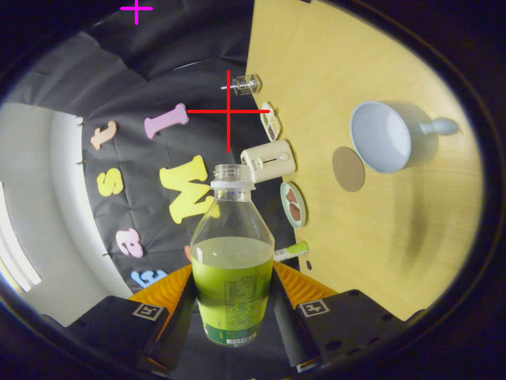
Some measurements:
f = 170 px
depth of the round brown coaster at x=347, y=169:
33.2 centimeters
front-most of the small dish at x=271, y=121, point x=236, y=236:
Point x=236, y=236
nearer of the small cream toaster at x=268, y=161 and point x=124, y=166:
The small cream toaster at x=268, y=161
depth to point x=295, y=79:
35.5 centimeters
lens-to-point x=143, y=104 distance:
76.2 centimeters
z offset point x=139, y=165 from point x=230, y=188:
71.3 centimeters
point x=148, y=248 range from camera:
86.9 centimeters
